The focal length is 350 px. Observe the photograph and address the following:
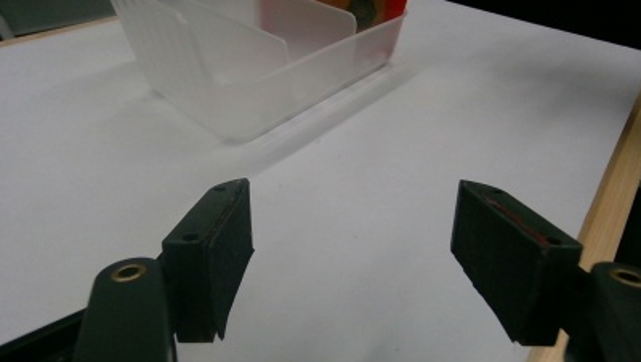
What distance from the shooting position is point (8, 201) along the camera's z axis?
205 millimetres

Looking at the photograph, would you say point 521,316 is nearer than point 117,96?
Yes

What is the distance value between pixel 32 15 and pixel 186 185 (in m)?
1.560

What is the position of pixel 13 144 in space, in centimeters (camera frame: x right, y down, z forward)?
(-21.6, -2.5, 24.0)

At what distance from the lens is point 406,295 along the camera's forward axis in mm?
177

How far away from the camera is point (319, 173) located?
0.238 m

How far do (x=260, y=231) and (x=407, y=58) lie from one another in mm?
271

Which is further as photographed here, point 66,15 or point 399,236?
point 66,15

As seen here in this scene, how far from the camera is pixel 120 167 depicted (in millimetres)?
231

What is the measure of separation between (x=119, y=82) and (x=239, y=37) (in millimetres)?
128

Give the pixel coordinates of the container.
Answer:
[244,80]

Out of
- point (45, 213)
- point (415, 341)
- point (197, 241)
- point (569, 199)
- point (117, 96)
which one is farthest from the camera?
point (117, 96)

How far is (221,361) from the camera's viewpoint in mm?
149

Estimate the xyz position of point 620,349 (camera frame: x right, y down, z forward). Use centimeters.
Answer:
(4.4, 2.5, 5.1)

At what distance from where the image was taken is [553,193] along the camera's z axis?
0.782ft

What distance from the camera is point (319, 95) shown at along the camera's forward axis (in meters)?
0.291

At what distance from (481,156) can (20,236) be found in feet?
0.986

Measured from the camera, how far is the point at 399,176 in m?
0.240
